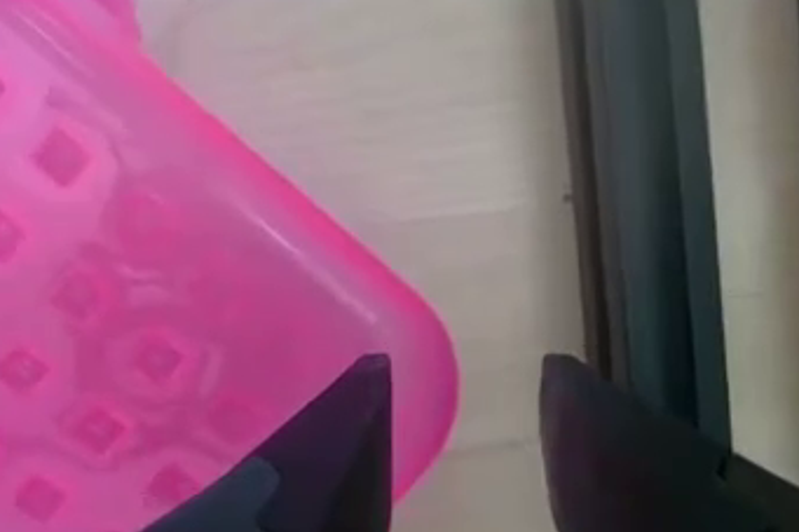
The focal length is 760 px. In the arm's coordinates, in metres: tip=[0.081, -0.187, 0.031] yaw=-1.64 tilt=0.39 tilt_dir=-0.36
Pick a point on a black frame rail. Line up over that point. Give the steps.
Black frame rail: at (652, 162)
Where the gripper would land: (424, 377)
Error right in the image ≈ 0.041 m
Error up in the image ≈ 0.040 m
Image right, in the arm's axes = (cos(yaw), sin(yaw)) = (cos(-1.64), sin(-1.64)) = (-0.069, -0.998)
Image up, in the arm's axes = (-sin(yaw), cos(yaw)) = (0.998, -0.069)
Move = error right × image right + error up × image up = 0.041 × (-0.069, -0.998) + 0.040 × (0.998, -0.069) = (0.037, -0.044) m
Goal = tip + move = (0.081, -0.187) + (0.037, -0.044) = (0.118, -0.231) m
Length of the move = √(0.037² + (-0.044)²) = 0.057 m
Lined up before moving (within 0.02 m)? 0.057 ≥ 0.02, so no
